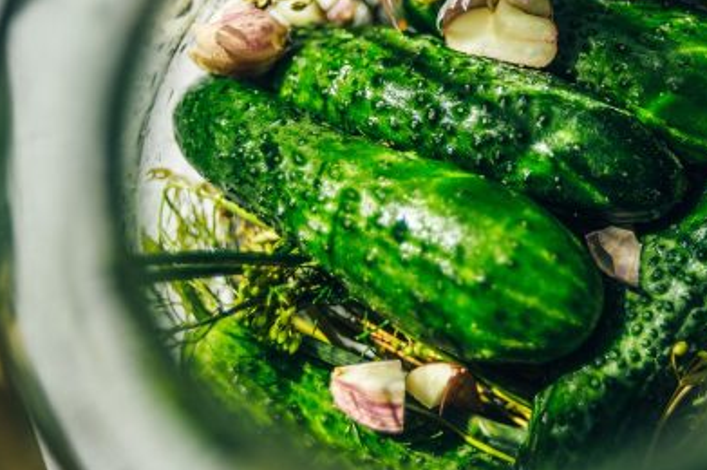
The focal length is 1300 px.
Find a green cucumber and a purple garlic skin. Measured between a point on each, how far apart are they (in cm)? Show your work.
Green cucumber: at (400, 228), depth ≈ 29.8 cm
Purple garlic skin: at (239, 42), depth ≈ 32.2 cm
Difference in the image plane ≈ 6.1 cm
Depth difference = 32.2 - 29.8 = 2.4 cm
Straight-line distance = √(difference in the image plane² + depth difference²) = √(6.1² + 2.4²) = 6.6 cm
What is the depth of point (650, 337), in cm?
30.6
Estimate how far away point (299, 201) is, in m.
0.31
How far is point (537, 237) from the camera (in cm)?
29.9
